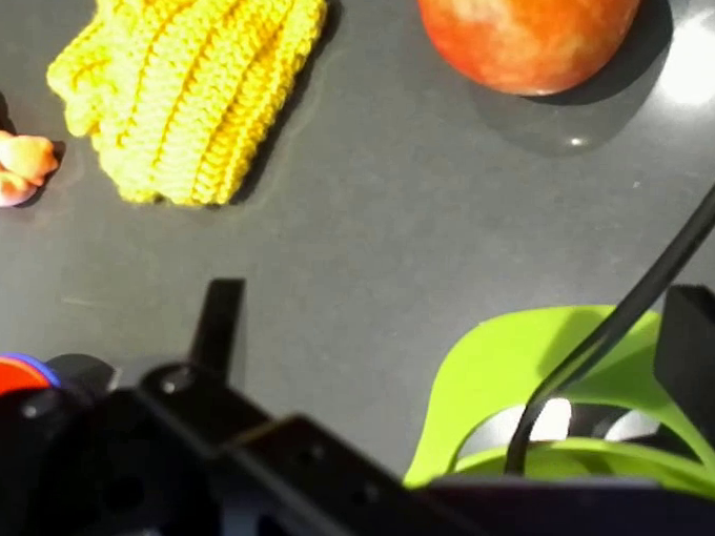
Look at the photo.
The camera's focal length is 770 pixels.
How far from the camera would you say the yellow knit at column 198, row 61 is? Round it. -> 15 inches
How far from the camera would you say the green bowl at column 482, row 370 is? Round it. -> 10 inches
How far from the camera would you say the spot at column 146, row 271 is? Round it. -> 17 inches
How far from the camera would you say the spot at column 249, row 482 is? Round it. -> 4 inches
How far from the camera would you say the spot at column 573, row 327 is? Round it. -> 9 inches
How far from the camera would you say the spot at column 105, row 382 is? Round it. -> 18 inches
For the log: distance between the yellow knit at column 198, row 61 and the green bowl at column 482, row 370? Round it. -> 9 inches
